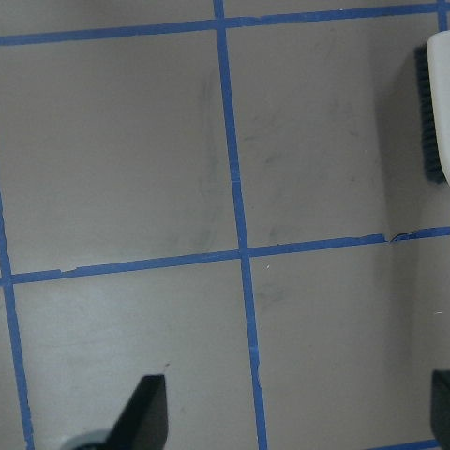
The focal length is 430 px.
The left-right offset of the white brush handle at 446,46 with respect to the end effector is 6.5 inches to the right.
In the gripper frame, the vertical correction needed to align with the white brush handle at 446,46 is 8.2 inches up.
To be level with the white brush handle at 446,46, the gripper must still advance 11.0 inches.
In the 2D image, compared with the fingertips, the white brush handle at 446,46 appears higher.
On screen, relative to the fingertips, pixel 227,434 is lower.
